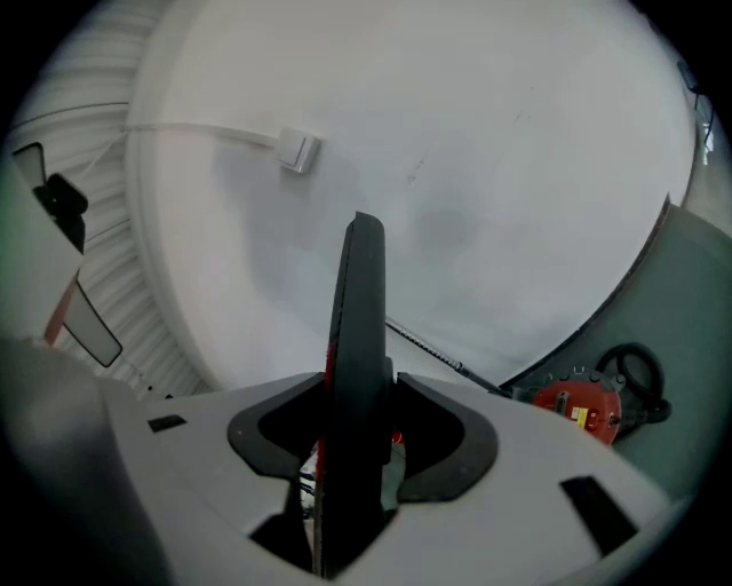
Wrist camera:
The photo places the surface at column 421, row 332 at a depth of sixty centimetres.
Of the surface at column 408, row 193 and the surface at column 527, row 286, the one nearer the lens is the surface at column 408, row 193.
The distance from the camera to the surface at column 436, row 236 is forty-one centimetres.
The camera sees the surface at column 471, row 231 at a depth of thirty-nine centimetres.
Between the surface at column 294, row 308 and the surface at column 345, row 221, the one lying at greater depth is the surface at column 294, row 308.
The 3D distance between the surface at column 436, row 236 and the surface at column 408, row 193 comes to thirteen centimetres.
